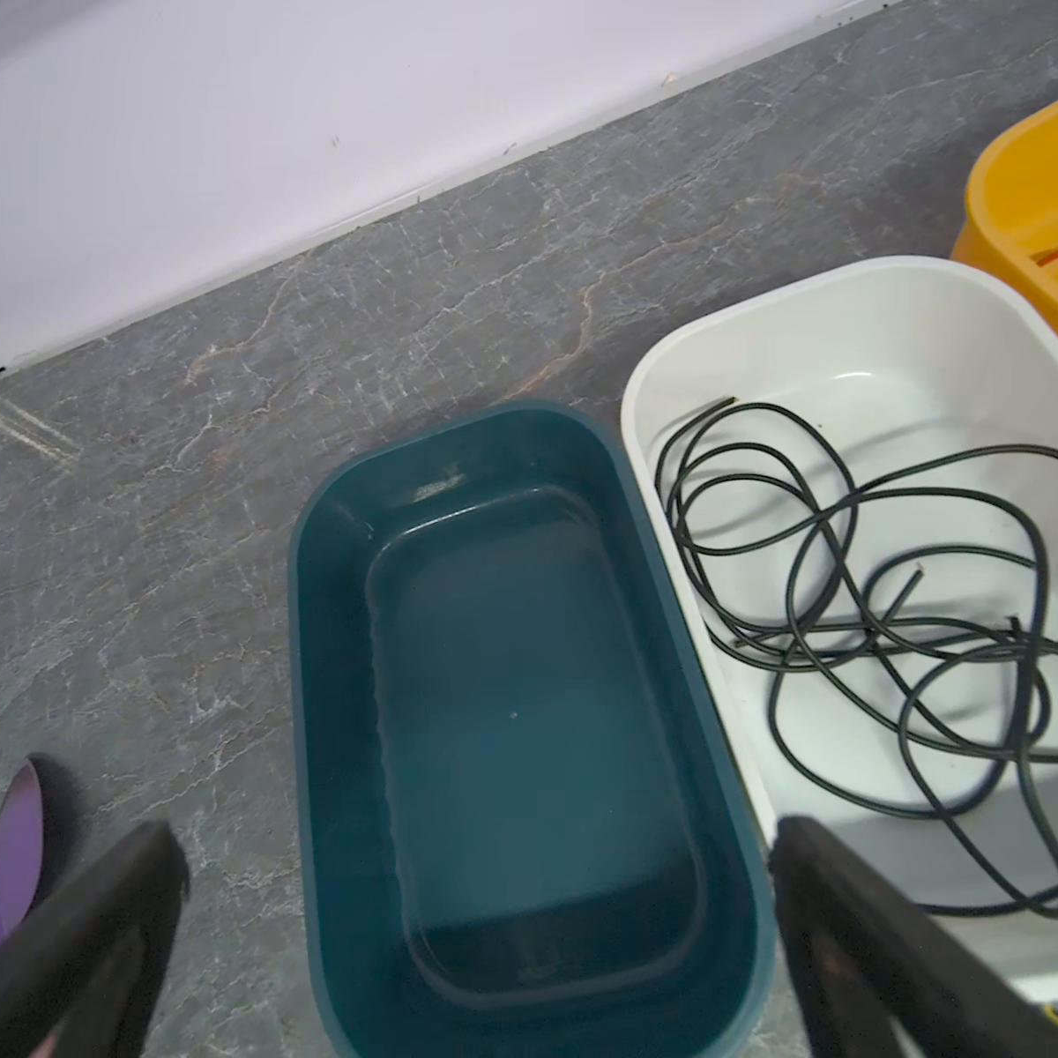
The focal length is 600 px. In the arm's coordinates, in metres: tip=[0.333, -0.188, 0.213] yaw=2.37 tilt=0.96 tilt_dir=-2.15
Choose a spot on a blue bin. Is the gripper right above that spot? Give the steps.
Blue bin: pixel (537, 894)
Spot straight below the gripper: (572, 848)
Error right in the image ≈ -0.017 m
Error up in the image ≈ -0.017 m
Image right, in the arm's axes = (cos(yaw), sin(yaw)) = (cos(2.37), sin(2.37)) = (-0.717, 0.697)
Image up, in the arm's axes = (-sin(yaw), cos(yaw)) = (-0.697, -0.717)
Move = error right · image right + error up · image up = -0.017 · (-0.717, 0.697) + (-0.017) · (-0.697, -0.717) = (0.024, 0.000) m
Goal = tip + move = (0.333, -0.188) + (0.024, 0.000) = (0.357, -0.188) m
Length of the move = √(0.024² + 0.000²) = 0.024 m
Lined up (within 0.02 m)? 0.024 ≥ 0.02, so no
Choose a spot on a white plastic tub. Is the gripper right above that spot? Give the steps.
White plastic tub: pixel (902, 350)
Spot straight below the gripper: (572, 848)
Error right in the image ≈ 0.177 m
Error up in the image ≈ 0.198 m
Image right, in the arm's axes = (cos(yaw), sin(yaw)) = (cos(2.37), sin(2.37)) = (-0.717, 0.697)
Image up, in the arm's axes = (-sin(yaw), cos(yaw)) = (-0.697, -0.717)
Move = error right · image right + error up · image up = 0.177 · (-0.717, 0.697) + 0.198 · (-0.697, -0.717) = (-0.265, -0.019) m
Goal = tip + move = (0.333, -0.188) + (-0.265, -0.019) = (0.068, -0.207) m
Length of the move = √((-0.265)² + (-0.019)²) = 0.266 m
Lined up (within 0.02 m)? 0.266 ≥ 0.02, so no
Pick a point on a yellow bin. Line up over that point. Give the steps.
Yellow bin: pixel (1054, 185)
Spot straight below the gripper: (572, 848)
Error right in the image ≈ 0.265 m
Error up in the image ≈ 0.274 m
Image right, in the arm's axes = (cos(yaw), sin(yaw)) = (cos(2.37), sin(2.37)) = (-0.717, 0.697)
Image up, in the arm's axes = (-sin(yaw), cos(yaw)) = (-0.697, -0.717)
Move = error right · image right + error up · image up = 0.265 · (-0.717, 0.697) + 0.274 · (-0.697, -0.717) = (-0.381, -0.012) m
Goal = tip + move = (0.333, -0.188) + (-0.381, -0.012) = (-0.048, -0.200) m
Length of the move = √((-0.381)² + (-0.012)²) = 0.381 m
Lined up before the move (within 0.02 m)? 0.381 ≥ 0.02, so no
